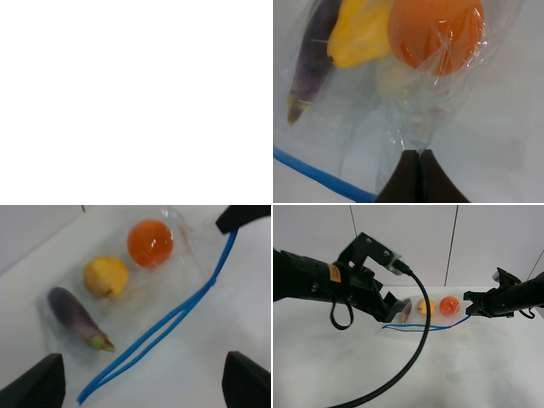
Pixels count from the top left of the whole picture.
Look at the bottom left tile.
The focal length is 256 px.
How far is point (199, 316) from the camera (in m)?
0.409
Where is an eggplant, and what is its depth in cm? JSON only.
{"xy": [78, 317], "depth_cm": 38.7}
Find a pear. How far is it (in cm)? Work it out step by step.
Location: (105, 276)
Edge pixels: (83, 276), (128, 277)
Size in pixels = √((128 - 83)² + (277 - 276)²) = 45 px
True size ≈ 7.0 cm
Distance from the camera = focal length × true size / size in pixels = 256 × 7.0 / 45 = 39.8 cm
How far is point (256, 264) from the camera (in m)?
0.453
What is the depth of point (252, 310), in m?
0.409
